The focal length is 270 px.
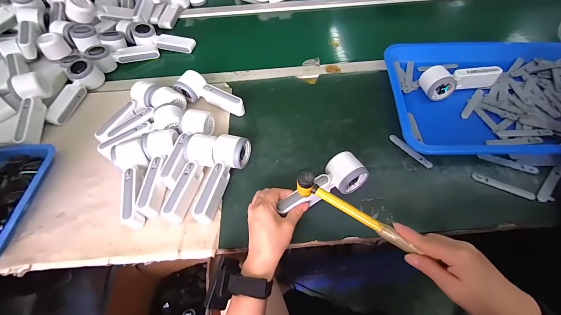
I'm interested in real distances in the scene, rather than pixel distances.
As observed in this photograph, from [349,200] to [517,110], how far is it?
0.408 meters

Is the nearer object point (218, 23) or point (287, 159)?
point (287, 159)

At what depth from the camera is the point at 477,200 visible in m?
0.444

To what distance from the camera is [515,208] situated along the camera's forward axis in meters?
0.431

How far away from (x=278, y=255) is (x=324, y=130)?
0.895ft

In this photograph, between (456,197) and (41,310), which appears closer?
(456,197)

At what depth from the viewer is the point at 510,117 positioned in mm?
526

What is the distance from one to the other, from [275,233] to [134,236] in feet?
0.827

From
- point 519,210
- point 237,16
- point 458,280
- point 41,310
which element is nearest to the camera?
point 458,280

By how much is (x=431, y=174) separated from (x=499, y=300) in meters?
0.241

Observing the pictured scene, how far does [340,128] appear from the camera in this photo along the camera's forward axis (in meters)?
0.550

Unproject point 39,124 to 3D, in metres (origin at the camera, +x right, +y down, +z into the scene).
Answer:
(-0.521, -0.071, 0.594)

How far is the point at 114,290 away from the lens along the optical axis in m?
0.685

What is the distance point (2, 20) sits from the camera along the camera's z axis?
698 mm

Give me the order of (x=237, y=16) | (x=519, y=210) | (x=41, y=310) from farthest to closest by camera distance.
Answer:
(x=237, y=16), (x=41, y=310), (x=519, y=210)

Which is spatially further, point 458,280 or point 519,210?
point 519,210

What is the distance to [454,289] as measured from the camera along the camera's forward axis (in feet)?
0.970

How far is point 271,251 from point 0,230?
45.6cm

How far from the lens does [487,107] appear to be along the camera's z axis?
0.546 m

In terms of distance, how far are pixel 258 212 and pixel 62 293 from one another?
19.50 inches

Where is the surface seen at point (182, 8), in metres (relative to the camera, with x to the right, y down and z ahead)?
(-0.322, -0.492, 0.883)

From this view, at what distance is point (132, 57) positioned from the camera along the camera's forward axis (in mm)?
724

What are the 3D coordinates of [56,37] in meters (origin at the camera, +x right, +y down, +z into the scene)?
(-0.571, -0.308, 0.696)
